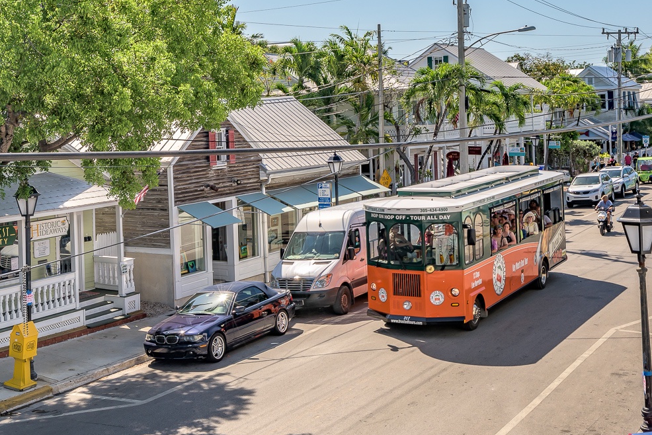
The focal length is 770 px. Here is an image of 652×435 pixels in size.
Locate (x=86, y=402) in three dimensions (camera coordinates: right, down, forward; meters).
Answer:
(-4.41, 3.40, 14.04)

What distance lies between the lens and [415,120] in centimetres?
3541

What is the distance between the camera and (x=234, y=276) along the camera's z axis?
23974 millimetres

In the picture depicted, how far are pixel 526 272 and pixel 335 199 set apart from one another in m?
6.57

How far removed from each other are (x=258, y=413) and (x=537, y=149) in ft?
174

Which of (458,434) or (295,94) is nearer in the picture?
(458,434)

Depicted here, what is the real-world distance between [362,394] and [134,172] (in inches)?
288

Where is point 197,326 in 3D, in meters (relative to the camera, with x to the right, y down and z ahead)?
(-2.69, 2.29, 16.01)

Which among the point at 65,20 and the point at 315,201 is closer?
the point at 65,20

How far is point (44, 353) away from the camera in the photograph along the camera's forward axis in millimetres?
17111

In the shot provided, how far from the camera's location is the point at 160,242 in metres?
22.0

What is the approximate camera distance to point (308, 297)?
65.5ft

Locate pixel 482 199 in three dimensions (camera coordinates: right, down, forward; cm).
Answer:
(363, -41, 1788)

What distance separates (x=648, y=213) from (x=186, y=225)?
12.7 m

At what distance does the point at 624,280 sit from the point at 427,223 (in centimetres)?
881

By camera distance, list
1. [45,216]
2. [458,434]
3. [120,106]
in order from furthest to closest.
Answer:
[45,216] → [120,106] → [458,434]

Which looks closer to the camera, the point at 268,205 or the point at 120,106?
the point at 120,106

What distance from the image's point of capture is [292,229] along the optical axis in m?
28.3

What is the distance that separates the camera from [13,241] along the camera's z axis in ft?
61.9

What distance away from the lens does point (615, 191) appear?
1681 inches

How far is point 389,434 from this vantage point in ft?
37.7

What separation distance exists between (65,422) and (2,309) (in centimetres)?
566

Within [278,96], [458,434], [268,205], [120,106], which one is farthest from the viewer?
[278,96]
